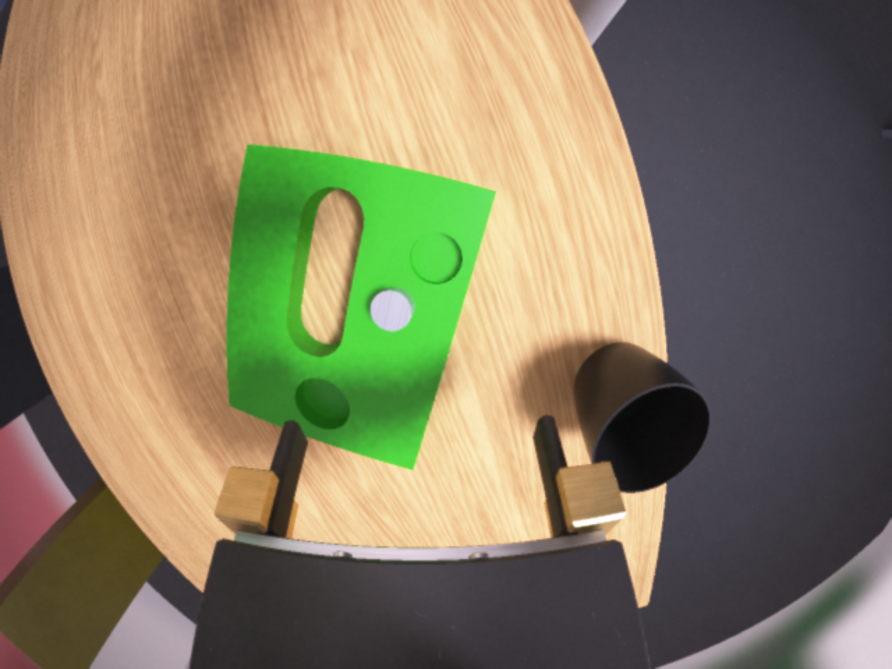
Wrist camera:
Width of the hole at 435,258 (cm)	2.4
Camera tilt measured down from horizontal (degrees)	69
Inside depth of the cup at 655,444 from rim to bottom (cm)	5.8
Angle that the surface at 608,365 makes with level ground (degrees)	84
